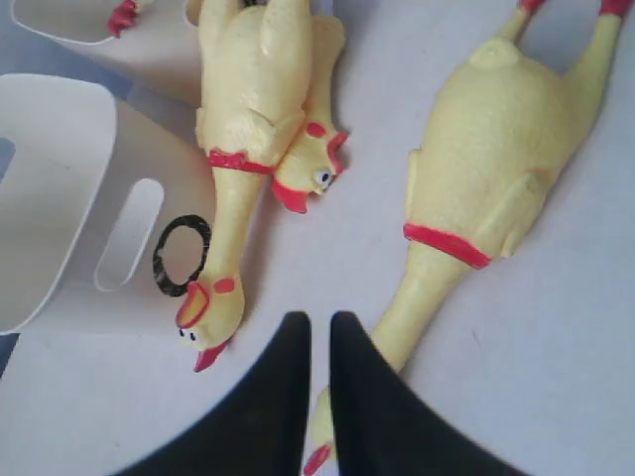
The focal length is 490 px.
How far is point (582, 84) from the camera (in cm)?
30.0
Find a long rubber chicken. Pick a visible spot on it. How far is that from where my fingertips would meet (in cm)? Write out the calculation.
Where the fingertips would meet: pixel (322, 345), depth ~ 12.0 cm
Long rubber chicken: pixel (510, 119), depth ~ 26.4 cm
Forward = object depth - fingertip depth = 26.4 - 12.0 = 14.4 cm
Right of the fingertips ~ 10.3 cm
Down from the fingertips ~ -8.3 cm
Straight-line distance = sqrt(forward**2 + right**2 + down**2) = sqrt(14.4**2 + 10.3**2 + (-8.3)**2) = 19.6 cm
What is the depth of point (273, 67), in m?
0.348
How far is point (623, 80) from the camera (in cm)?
30.4
